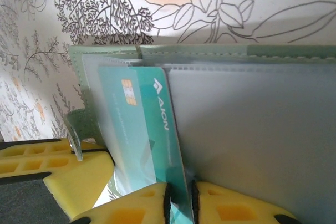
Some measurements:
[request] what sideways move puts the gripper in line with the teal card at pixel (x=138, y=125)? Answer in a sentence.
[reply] Centering the tool tip on the teal card at pixel (x=138, y=125) calls for a sideways translation of 2.0 cm to the left.
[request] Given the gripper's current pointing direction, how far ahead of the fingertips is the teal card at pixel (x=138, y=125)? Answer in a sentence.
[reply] The teal card at pixel (x=138, y=125) lies ahead of the gripper tips, along the gripper axis, by 2.0 cm.
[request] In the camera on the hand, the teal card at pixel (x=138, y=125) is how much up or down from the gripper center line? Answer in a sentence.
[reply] The TCP, moving up or down in the tool frame to center on the teal card at pixel (x=138, y=125), needs to go 2.1 cm up.
